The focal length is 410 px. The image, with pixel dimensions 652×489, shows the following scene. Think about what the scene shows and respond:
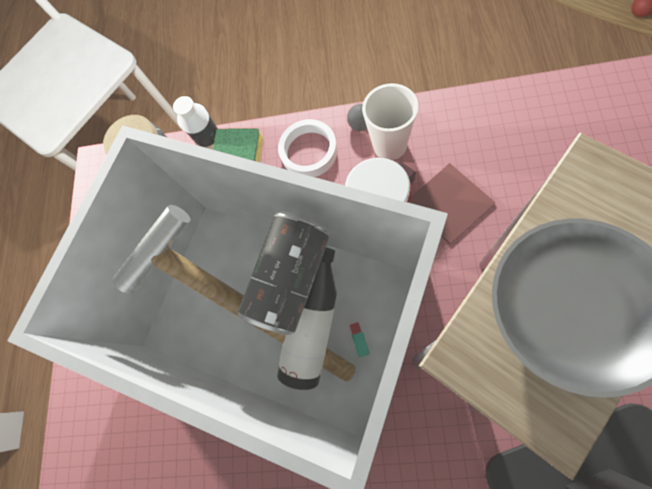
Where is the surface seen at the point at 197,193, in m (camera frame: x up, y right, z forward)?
(0.075, -0.189, 0.611)

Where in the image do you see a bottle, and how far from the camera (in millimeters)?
(310, 332), 490 millimeters

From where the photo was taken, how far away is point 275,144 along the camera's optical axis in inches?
27.61

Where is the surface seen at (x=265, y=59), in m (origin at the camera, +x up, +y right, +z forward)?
(0.829, -0.273, 1.860)

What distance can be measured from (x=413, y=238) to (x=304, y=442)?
239 millimetres

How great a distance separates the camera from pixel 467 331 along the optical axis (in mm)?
276

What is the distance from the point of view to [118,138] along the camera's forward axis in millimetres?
479

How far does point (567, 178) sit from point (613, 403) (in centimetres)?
15.1

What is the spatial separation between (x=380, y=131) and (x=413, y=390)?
13.95 inches

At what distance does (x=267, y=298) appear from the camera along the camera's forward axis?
42.2cm

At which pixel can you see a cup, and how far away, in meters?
(389, 114), 0.634 meters

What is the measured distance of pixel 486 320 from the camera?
277 mm

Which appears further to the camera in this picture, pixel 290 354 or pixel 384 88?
pixel 384 88

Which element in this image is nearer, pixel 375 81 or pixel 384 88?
pixel 384 88

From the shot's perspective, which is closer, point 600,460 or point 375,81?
point 600,460

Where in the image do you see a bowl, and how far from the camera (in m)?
(579, 306), 0.267 m

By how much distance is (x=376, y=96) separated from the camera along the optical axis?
0.593 meters

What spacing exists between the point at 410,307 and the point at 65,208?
186.5 cm

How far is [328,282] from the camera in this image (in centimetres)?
49.1

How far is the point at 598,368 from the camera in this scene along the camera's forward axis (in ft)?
0.824

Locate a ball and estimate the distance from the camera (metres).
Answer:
[356,118], 0.649 metres
